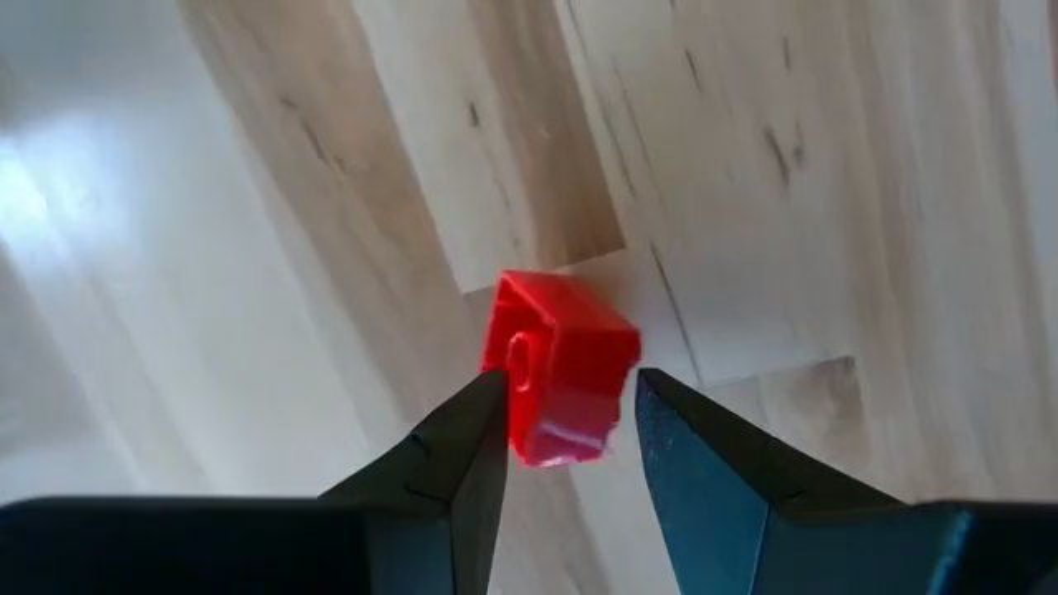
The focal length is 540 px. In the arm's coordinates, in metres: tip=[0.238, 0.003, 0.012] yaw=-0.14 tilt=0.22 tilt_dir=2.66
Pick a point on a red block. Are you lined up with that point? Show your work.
Red block: pixel (564, 341)
Where the gripper would land: (582, 396)
Offset right in the picture: about -0.003 m
Offset up in the picture: about 0.013 m
Picture right, in the arm's axes = (cos(yaw), sin(yaw)) = (cos(-0.14), sin(-0.14)) = (0.990, -0.140)
Picture up, in the arm's axes = (-sin(yaw), cos(yaw)) = (0.140, 0.990)
Move = offset right * picture right + offset up * picture up = -0.003 * (0.990, -0.140) + 0.013 * (0.140, 0.990) = (-0.001, 0.013) m
New position = tip + move = (0.238, 0.003) + (-0.001, 0.013) = (0.237, 0.016) m
Distance to move = sqrt((-0.001)^2 + 0.013^2) = 0.013 m
Lined up (within 0.02 m)? 0.013 < 0.02, so yes
